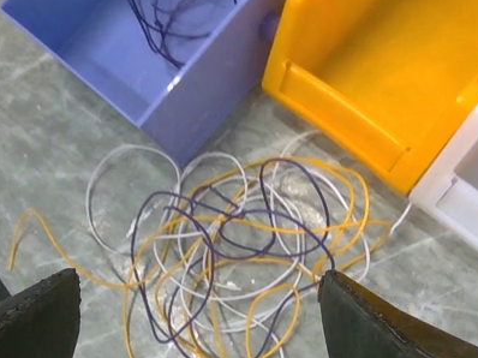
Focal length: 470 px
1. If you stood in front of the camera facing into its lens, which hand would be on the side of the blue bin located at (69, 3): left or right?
Right.
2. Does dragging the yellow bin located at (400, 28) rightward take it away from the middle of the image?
Yes.
